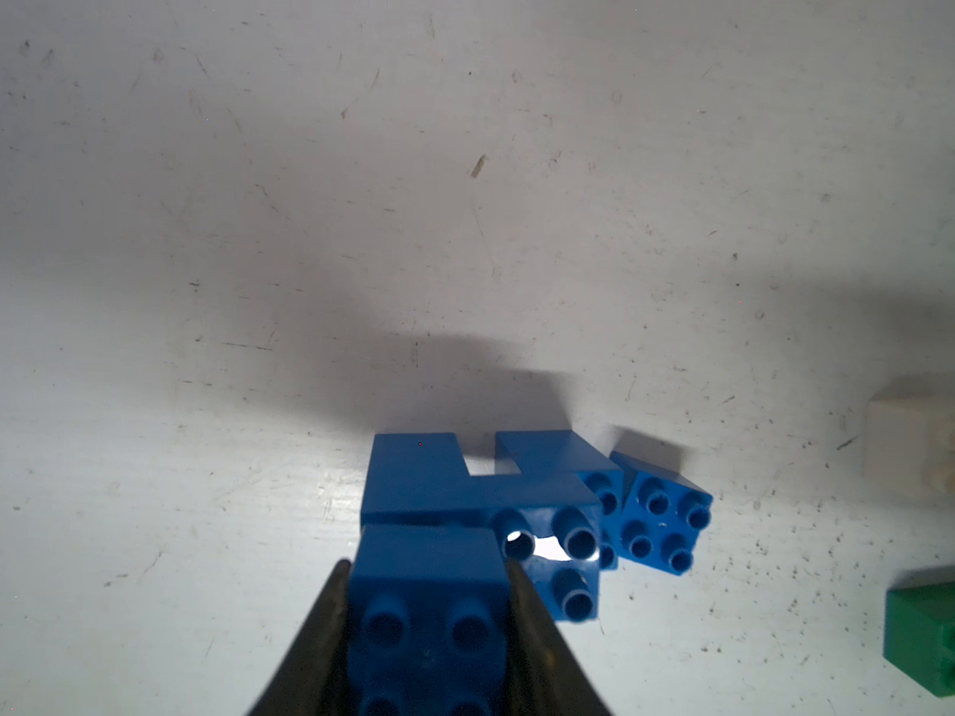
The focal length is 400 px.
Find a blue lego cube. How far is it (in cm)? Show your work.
Location: (428, 588)
Edges: (348, 619), (506, 622)
Span in pixels = sqrt((506 - 348)^2 + (622 - 619)^2) = 158 px
Actual span ≈ 3.0 cm
Depth = focal length * actual span / span in pixels = 400 * 3.0 / 158 = 7.6 cm
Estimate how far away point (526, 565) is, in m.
0.103
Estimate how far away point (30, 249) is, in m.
0.142
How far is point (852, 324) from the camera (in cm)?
16.0
